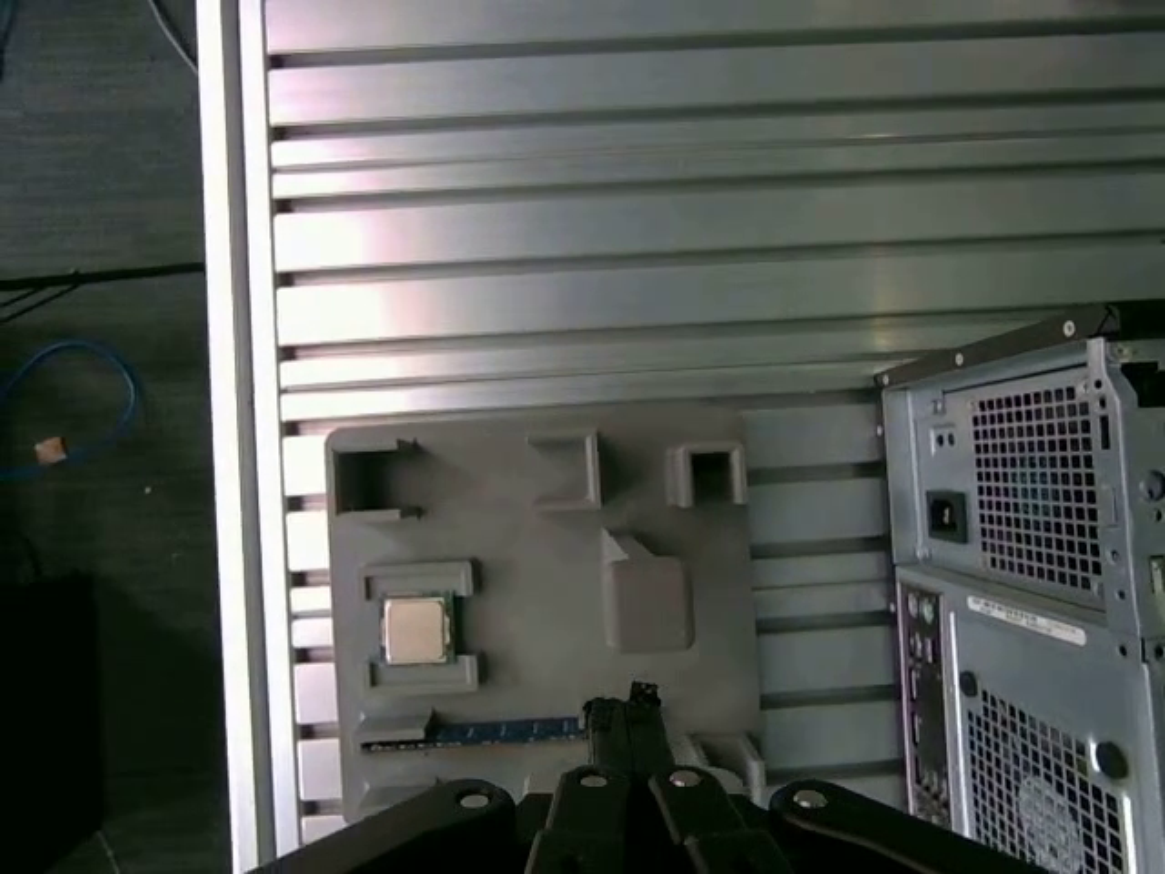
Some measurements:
**What's the minimum gripper opening that fits around the grey parts tray?**
21.5cm

**How much distance separates the camera from the grey parts tray?**
37.5cm

